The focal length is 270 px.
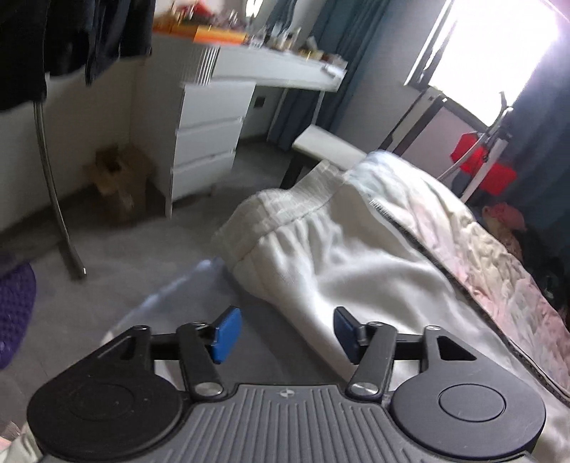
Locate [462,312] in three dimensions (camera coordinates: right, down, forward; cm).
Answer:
(27.6, 9.9, 34.8)

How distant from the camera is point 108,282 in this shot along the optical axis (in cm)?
85.6

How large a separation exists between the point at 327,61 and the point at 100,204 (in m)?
1.591

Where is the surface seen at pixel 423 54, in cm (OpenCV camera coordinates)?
(96.7, -139.2, 133.6)

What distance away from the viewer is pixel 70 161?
2.769ft

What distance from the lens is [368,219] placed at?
1.116 ft

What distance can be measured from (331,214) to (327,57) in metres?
1.654

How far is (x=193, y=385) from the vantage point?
6.2cm

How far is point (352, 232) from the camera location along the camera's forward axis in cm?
32.6

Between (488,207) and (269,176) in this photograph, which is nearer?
(488,207)

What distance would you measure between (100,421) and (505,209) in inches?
69.37

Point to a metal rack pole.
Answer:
(50, 185)

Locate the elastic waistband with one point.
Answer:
(285,210)

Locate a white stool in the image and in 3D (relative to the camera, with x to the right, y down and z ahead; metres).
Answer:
[328,146], at (0.202, -0.512, 1.250)

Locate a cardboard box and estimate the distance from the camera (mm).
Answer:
(118, 171), 979 mm

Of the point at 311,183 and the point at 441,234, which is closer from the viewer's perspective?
the point at 311,183

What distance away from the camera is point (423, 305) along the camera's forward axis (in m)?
0.303

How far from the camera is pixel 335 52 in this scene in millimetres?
1554

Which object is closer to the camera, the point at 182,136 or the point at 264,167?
the point at 182,136

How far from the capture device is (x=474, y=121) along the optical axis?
4.197 feet

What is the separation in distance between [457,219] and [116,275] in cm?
115.6
